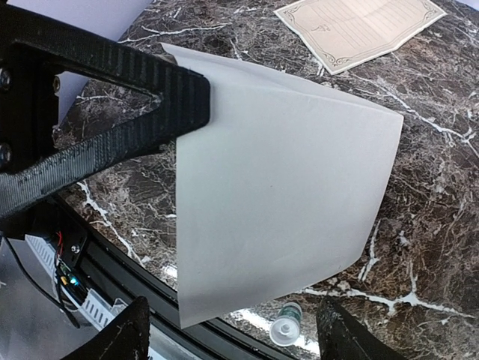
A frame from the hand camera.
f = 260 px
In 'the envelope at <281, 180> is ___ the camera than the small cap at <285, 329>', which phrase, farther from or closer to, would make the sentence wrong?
farther from

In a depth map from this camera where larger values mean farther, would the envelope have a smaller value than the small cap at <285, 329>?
yes

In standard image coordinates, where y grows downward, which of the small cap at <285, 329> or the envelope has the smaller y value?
the envelope

